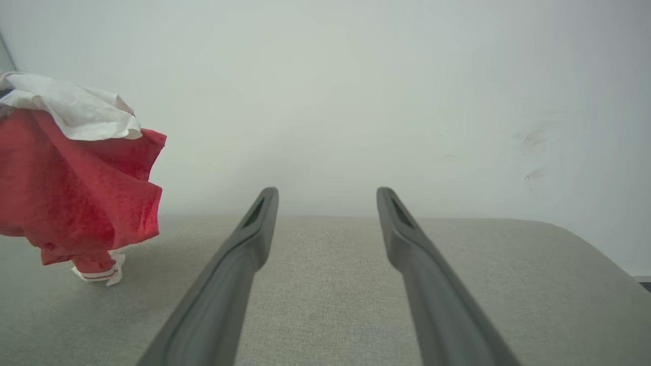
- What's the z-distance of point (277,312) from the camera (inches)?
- 11.6 in
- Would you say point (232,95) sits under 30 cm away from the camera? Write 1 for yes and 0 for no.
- 0
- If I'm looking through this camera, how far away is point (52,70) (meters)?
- 0.667 m
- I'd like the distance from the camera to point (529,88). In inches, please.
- 19.5 in
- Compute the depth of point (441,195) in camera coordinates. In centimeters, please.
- 61.6 cm
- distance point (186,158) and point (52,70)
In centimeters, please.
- 47.0 cm
